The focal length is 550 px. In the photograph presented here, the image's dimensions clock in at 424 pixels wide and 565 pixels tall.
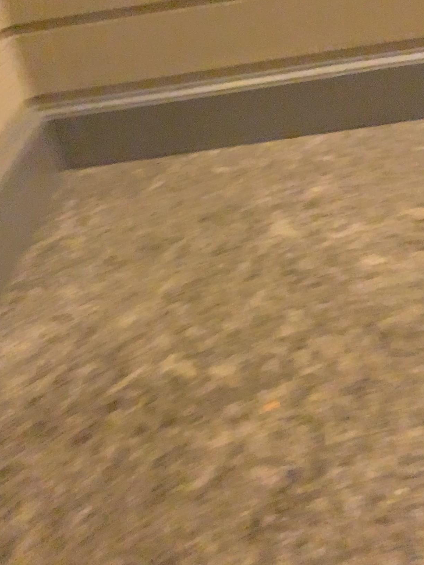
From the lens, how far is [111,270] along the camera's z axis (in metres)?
1.86

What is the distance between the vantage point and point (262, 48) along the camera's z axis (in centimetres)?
243

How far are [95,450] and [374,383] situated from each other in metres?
0.66

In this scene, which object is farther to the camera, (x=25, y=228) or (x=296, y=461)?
(x=25, y=228)

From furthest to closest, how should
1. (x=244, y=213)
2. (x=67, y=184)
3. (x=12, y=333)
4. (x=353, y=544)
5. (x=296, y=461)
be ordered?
(x=67, y=184) → (x=244, y=213) → (x=12, y=333) → (x=296, y=461) → (x=353, y=544)

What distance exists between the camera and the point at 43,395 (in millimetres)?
1414

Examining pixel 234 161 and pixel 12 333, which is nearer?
pixel 12 333

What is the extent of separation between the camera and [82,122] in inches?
101

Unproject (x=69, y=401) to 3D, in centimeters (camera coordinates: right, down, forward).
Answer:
(-35, 30, 139)

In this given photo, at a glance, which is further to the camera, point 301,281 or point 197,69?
point 197,69

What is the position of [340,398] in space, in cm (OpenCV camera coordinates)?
(29, 26, 127)

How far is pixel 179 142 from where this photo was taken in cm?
261

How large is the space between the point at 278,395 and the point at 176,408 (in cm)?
24

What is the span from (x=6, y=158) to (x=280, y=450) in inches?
54.4

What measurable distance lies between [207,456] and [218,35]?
1884 mm

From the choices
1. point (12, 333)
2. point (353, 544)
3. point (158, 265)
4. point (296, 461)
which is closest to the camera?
point (353, 544)

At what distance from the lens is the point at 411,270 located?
1620 millimetres

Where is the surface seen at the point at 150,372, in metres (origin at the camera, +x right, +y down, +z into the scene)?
(-0.16, 0.23, 1.43)

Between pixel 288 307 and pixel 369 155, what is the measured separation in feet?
3.43

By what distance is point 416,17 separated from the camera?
2.35 metres

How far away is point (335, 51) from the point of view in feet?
8.00

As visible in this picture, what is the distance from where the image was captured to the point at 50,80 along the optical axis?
248 cm

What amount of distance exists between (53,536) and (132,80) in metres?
2.00
